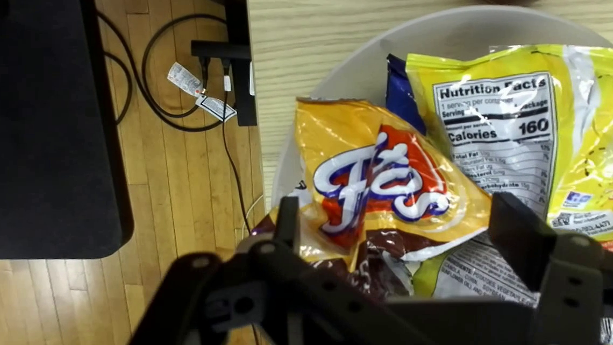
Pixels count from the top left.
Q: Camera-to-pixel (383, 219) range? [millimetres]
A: 173
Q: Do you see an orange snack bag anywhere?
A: yes
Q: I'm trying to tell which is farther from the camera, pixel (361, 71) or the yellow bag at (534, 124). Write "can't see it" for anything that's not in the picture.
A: pixel (361, 71)
